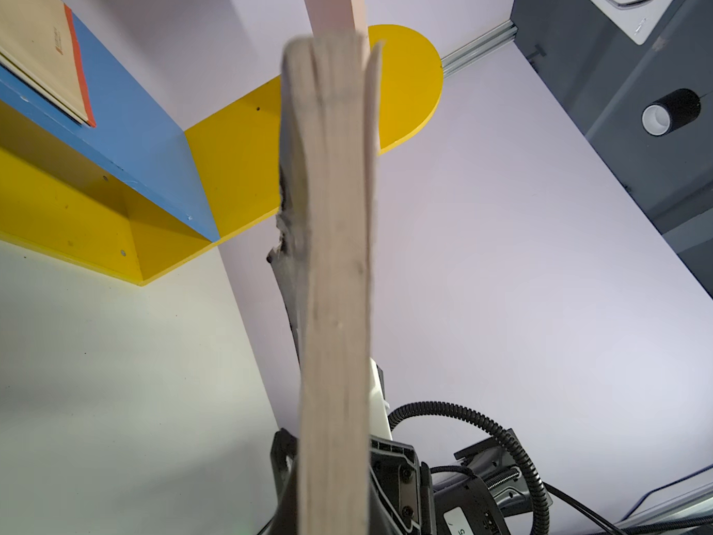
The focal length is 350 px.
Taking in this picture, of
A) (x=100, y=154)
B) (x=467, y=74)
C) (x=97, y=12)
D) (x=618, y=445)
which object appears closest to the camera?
(x=100, y=154)

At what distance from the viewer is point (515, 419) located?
0.78 meters

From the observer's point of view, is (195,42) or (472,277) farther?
(472,277)

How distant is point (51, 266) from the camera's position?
0.36m

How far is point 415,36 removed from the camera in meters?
0.52

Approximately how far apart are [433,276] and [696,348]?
536 millimetres

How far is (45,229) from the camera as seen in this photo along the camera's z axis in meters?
0.36

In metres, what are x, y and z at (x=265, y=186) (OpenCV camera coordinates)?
(-0.136, -0.111, 0.504)

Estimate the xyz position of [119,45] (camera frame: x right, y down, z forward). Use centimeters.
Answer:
(-40.0, -34.9, 55.5)

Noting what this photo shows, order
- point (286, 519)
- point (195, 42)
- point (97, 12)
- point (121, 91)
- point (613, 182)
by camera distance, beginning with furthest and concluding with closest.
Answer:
1. point (613, 182)
2. point (195, 42)
3. point (97, 12)
4. point (121, 91)
5. point (286, 519)

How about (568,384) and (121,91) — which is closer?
(121,91)

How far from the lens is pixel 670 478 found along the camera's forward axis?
73.6 centimetres

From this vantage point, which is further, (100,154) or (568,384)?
(568,384)

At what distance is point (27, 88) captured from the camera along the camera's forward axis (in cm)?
23.5

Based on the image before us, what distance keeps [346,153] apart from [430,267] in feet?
2.65

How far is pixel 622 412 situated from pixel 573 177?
19.30 inches

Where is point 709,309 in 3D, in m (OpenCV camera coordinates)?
(0.729, 0.081, 0.785)

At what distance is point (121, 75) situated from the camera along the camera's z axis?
0.40m

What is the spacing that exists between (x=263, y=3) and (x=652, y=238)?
92.5 centimetres

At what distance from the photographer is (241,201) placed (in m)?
0.50

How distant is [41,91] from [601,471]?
102.7 centimetres

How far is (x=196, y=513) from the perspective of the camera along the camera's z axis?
423 millimetres

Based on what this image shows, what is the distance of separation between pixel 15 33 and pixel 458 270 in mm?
801
